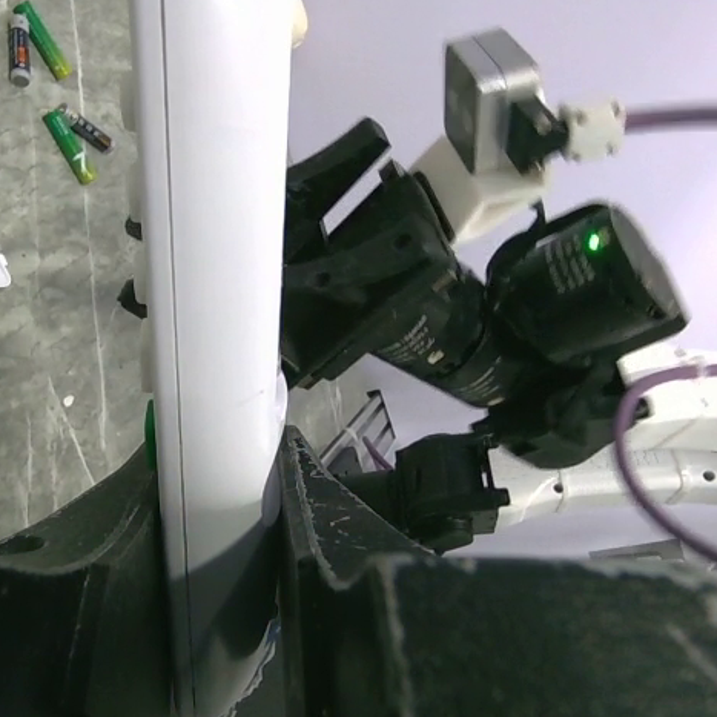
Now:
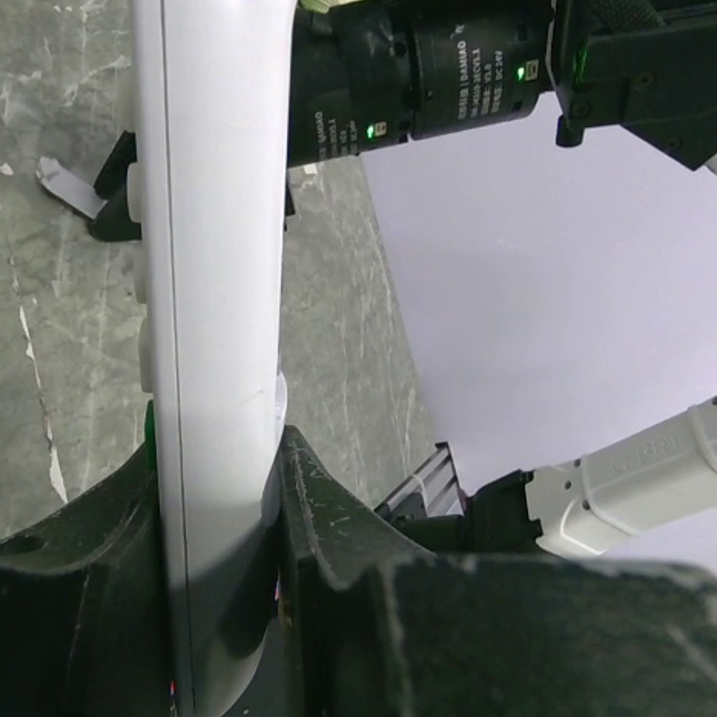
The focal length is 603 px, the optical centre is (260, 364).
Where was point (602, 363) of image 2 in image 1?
hidden
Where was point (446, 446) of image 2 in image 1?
[378, 394]
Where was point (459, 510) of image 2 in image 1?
[391, 462]
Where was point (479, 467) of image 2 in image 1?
[412, 412]
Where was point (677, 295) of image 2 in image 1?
hidden
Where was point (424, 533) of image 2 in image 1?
[357, 491]
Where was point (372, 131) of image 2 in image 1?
hidden
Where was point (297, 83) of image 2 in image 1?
hidden
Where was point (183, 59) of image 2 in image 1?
moved
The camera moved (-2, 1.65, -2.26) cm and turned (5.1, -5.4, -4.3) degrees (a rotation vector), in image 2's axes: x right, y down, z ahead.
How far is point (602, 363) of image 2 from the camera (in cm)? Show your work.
In image 1: hidden, so can't triangulate
Estimated depth ~ 71.7 cm
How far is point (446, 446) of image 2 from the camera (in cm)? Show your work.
In image 1: (378, 394)
Lens distortion: small
With the camera's turn undone = (378, 394) rotated by (-5.1, 5.4, 4.3) degrees = (435, 461)
Disparity in y = 461 - 446 = 15 px
Pixels from centre = 461 - 364 = 97 px
Depth = (focal length * move down - pixels from centre * move ahead) / disparity = (603 * 1.65 - 97 * (-2.26)) / 15 = (994.95 - (-219.22)) / 15 = 1214.17 / 15 = 80.9 cm
